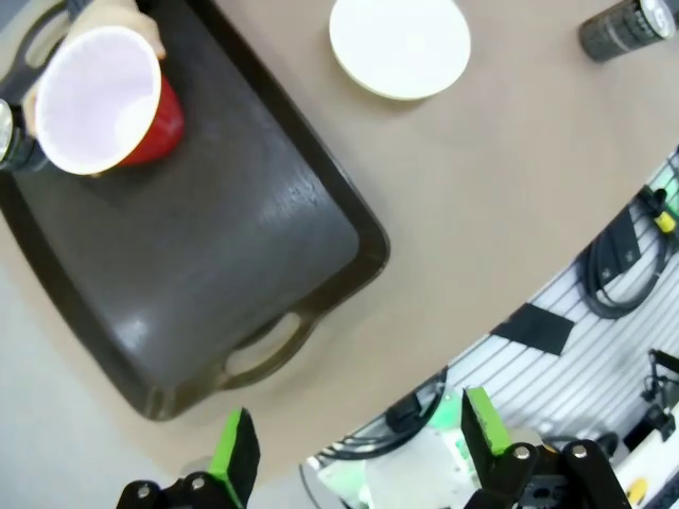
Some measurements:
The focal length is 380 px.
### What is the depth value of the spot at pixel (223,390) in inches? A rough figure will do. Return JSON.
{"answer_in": 13}

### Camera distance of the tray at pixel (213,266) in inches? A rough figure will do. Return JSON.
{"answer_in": 13}

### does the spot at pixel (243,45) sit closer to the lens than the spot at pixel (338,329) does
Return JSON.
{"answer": true}

